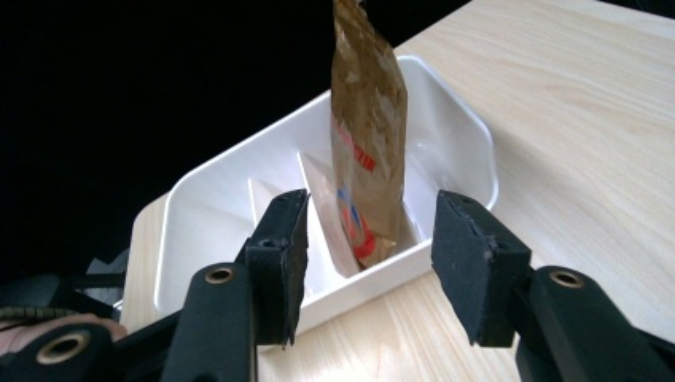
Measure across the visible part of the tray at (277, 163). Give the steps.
Real size ~ 15.8 cm
Edges: (275, 125), (363, 301)
Size in the image = sqrt((363 - 275)**2 + (301 - 125)**2) = 197 px
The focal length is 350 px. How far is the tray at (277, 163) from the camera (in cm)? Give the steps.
Distance from the camera = focal length * real size / size in the image = 350 * 15.8 / 197 = 28.1 cm
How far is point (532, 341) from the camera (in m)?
0.067
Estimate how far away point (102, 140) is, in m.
0.993
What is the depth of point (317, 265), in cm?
29.8
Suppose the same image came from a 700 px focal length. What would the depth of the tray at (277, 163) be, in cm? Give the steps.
Distance from the camera = focal length * real size / size in the image = 700 * 15.8 / 197 = 56.1 cm
